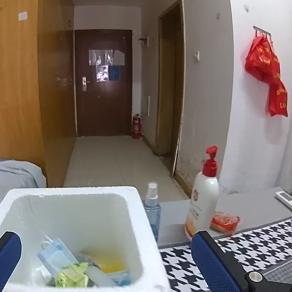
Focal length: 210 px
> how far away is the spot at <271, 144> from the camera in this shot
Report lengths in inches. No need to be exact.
61
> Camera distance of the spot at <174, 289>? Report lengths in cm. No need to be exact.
28
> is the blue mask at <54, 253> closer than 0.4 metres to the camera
yes
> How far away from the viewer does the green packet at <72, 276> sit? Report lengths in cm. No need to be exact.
20
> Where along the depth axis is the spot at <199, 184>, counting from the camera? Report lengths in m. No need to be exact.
0.37
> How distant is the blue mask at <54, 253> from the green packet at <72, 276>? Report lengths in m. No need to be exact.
0.04
